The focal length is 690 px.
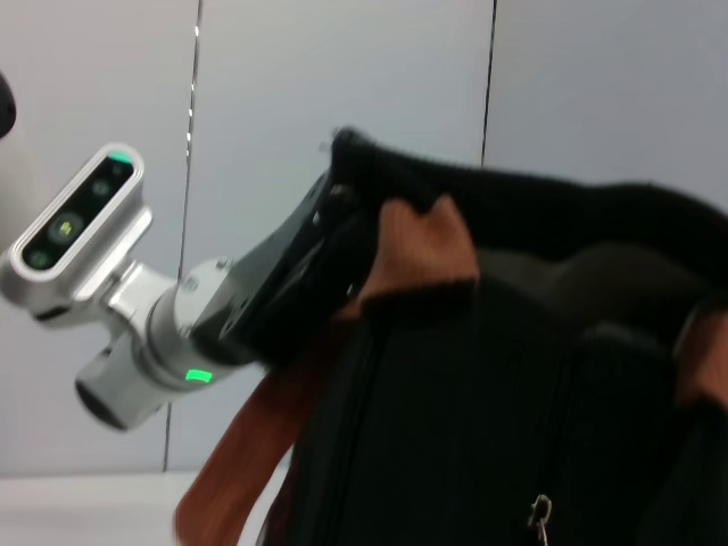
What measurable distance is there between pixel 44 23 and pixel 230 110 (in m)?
0.207

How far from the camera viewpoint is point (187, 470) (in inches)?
31.39

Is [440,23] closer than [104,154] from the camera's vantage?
No

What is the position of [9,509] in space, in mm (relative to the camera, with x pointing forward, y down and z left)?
(677, 229, 353)

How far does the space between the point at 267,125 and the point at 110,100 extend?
0.565 ft

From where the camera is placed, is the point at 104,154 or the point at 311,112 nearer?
the point at 104,154

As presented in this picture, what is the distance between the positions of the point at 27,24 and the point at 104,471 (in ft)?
1.586

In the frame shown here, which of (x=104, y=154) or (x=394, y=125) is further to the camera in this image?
(x=394, y=125)

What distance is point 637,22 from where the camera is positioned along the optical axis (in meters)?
0.722

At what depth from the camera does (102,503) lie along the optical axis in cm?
70.6

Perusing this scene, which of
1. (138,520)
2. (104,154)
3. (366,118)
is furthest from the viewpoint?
(366,118)

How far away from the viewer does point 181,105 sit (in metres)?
0.781

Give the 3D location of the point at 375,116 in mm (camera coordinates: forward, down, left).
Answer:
(864, -198, -5)

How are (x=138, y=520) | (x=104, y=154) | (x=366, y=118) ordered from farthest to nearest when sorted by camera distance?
(x=366, y=118) > (x=138, y=520) > (x=104, y=154)

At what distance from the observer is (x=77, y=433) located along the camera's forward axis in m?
0.753

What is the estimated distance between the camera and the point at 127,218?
1.135ft

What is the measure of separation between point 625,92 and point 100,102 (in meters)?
0.560

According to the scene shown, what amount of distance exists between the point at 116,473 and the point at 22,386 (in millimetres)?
139

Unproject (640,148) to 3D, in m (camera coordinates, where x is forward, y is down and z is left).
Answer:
(0.710, -0.129, -0.275)

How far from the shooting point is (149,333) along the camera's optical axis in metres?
0.342

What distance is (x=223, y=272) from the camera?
309 millimetres

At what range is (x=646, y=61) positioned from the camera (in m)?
0.710

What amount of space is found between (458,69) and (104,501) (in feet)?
2.156
